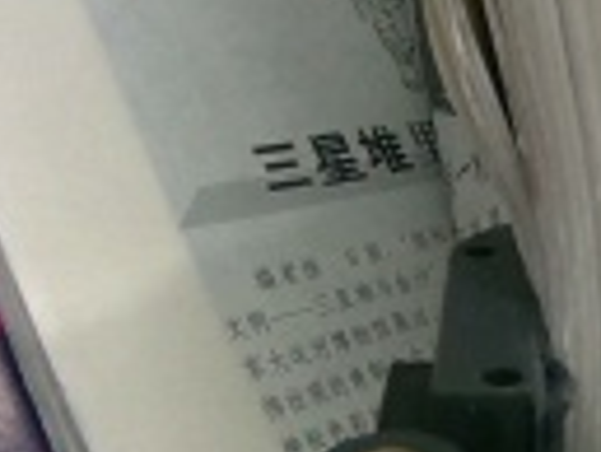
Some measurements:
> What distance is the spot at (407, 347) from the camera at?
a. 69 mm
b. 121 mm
b
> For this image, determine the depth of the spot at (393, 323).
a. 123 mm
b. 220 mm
a
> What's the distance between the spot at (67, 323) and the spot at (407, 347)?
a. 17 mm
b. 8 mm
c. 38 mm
c
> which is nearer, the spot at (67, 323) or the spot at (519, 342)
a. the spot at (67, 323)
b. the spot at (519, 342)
b
